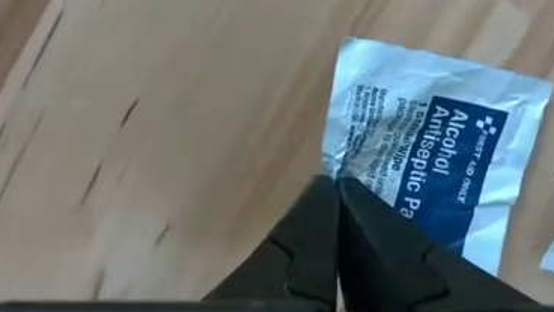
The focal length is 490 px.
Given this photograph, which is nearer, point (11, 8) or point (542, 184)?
point (11, 8)

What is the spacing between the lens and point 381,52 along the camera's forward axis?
0.093 metres

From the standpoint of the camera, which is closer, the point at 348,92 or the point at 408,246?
the point at 408,246

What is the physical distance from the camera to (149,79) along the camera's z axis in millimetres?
88

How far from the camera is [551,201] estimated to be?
10.6 centimetres

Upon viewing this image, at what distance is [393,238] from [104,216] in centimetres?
5.4

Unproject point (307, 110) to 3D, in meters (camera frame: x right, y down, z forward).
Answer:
(0.006, -0.009, 0.093)

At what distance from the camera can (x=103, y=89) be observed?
0.286ft

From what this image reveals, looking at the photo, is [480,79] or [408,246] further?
[480,79]

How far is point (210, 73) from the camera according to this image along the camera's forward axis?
0.290 feet

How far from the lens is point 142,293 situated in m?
0.101

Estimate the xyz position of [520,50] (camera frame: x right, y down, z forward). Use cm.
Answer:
(4.8, -2.1, 9.4)

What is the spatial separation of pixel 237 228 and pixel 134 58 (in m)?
0.038

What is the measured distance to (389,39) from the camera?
0.091 metres

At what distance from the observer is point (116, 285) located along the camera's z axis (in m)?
0.100

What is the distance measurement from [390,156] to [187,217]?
4.3 centimetres

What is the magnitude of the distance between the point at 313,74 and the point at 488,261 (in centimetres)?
5.8

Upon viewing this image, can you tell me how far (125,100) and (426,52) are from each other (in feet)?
0.189

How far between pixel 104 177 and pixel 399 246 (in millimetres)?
55

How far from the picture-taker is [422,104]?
97 mm

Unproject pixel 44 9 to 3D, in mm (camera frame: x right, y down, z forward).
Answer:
(-40, -25, 82)
